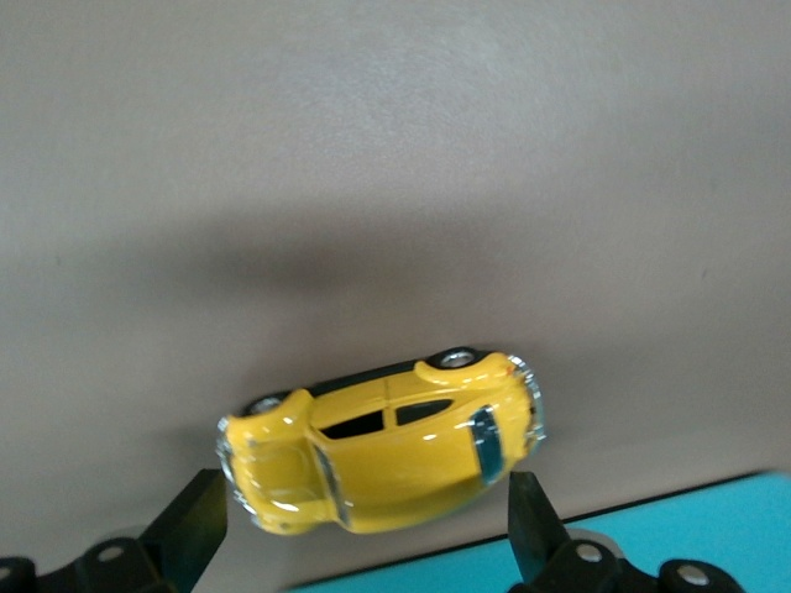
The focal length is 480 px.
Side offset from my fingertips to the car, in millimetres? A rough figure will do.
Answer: Right: 5 millimeters
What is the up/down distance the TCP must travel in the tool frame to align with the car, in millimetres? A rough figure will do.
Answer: Up: 20 millimeters
